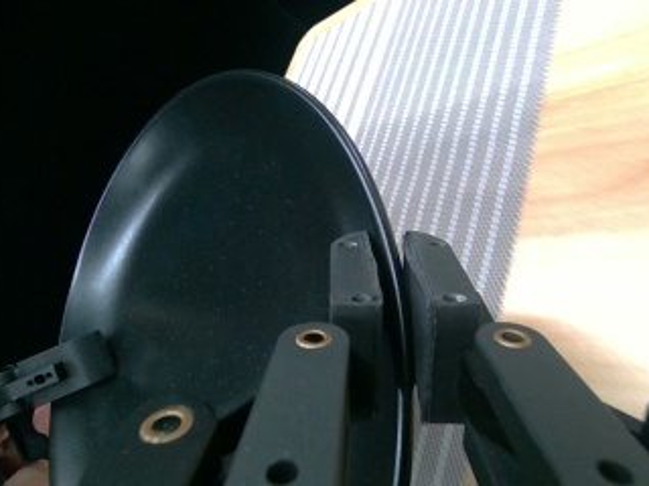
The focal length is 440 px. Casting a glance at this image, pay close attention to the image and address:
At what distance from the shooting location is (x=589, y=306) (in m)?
0.171

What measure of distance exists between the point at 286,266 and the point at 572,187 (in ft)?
0.448

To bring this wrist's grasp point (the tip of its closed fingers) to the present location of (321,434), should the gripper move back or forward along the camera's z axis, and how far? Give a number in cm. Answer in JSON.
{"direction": "back", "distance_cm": 6.0}

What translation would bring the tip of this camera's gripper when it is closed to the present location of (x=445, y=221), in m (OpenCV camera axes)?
(0.052, -0.018, 0.132)

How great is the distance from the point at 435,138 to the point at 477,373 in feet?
0.767

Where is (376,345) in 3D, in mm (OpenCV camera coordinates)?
(9, 17, 75)

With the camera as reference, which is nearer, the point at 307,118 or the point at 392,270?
the point at 392,270

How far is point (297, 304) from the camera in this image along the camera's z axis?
0.150m

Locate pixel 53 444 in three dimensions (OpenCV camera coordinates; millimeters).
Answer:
(-136, 101, 228)

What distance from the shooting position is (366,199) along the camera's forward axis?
0.105 m

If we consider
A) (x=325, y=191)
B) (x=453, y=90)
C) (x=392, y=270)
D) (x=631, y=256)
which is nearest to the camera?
(x=392, y=270)

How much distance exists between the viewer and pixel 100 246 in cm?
24.6

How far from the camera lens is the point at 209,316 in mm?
191

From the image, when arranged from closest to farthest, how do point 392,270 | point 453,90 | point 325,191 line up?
point 392,270 → point 325,191 → point 453,90

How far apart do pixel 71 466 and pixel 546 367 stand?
0.241m

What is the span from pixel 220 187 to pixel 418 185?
129 millimetres

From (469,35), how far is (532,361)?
0.292 m

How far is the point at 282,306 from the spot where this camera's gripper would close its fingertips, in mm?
58

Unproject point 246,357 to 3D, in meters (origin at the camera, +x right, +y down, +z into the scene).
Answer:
(-0.029, 0.043, 0.168)

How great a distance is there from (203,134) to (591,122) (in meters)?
0.182

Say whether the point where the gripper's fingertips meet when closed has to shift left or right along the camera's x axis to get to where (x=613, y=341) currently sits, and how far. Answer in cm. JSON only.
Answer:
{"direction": "right", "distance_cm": 9.4}

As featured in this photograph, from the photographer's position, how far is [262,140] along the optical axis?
17.7 cm

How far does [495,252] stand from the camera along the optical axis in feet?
0.696

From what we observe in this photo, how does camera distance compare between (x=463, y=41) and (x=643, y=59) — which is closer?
(x=643, y=59)

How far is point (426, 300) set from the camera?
7.5cm

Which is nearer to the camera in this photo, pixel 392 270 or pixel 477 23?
pixel 392 270

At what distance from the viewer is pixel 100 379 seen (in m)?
0.219
